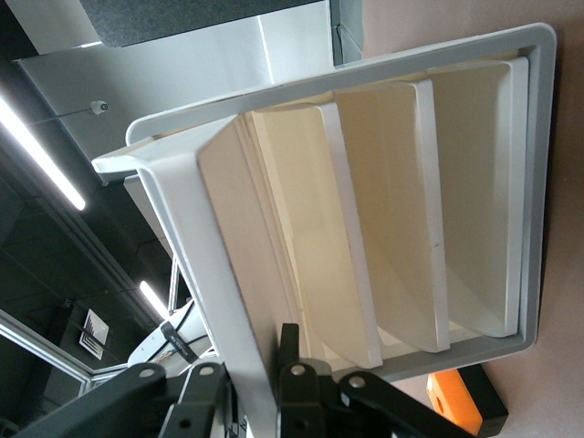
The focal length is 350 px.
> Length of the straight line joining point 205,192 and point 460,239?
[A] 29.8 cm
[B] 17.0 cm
A
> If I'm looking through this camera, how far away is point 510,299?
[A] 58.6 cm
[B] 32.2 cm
B
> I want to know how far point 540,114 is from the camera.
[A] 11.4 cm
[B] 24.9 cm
B
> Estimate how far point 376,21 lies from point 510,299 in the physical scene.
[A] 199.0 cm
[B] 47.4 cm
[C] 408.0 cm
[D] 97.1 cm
B
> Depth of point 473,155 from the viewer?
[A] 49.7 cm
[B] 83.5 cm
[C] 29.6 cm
C
